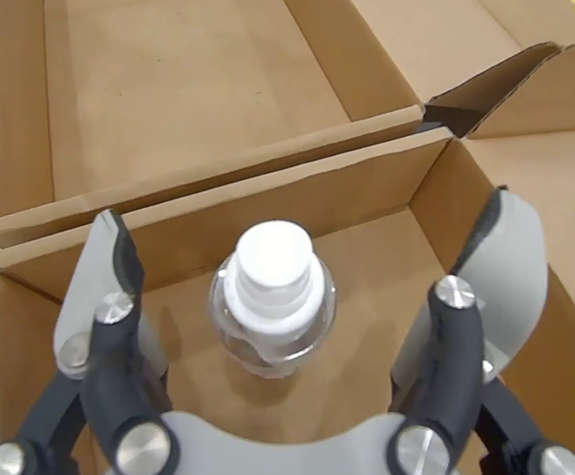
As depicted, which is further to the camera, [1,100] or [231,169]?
[1,100]

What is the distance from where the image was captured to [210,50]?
0.280m

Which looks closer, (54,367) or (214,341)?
(54,367)

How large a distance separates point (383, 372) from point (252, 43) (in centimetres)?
25.3

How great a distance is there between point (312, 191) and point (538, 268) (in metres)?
0.107

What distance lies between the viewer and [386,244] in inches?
8.76

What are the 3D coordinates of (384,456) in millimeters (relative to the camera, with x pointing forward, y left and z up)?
(61, -15, -34)

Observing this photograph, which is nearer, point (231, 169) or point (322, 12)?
point (231, 169)

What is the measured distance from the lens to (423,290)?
213 millimetres

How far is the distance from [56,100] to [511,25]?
39.3 cm

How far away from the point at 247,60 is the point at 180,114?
7.1cm

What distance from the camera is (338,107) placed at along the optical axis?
26.1cm

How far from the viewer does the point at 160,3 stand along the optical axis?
300 mm

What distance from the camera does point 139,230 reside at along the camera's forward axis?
157mm

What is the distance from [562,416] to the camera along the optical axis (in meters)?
0.165

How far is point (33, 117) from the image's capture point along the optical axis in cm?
22.7

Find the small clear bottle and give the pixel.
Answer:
[273, 300]

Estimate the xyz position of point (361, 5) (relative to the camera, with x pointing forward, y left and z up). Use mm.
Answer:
(213, -45, 144)
